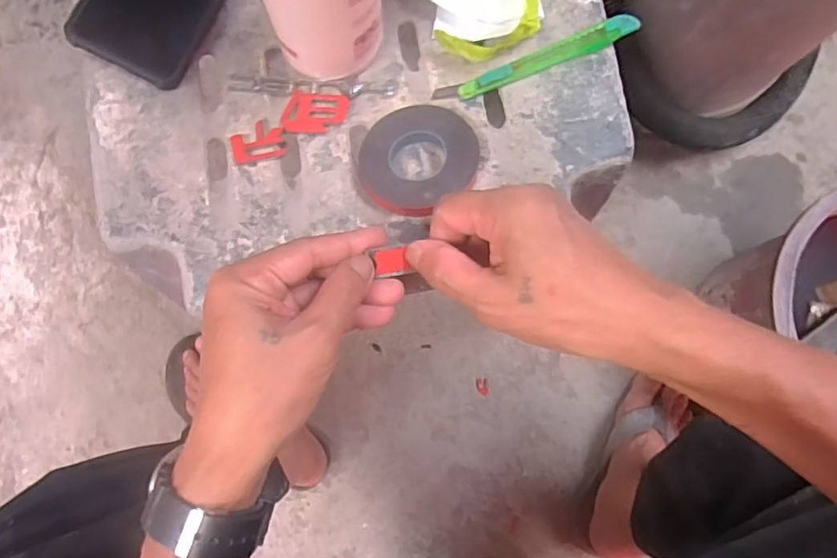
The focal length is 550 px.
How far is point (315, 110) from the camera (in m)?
0.404
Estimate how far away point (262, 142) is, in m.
0.395
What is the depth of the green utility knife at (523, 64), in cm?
38.9
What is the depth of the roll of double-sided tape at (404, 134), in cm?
37.5
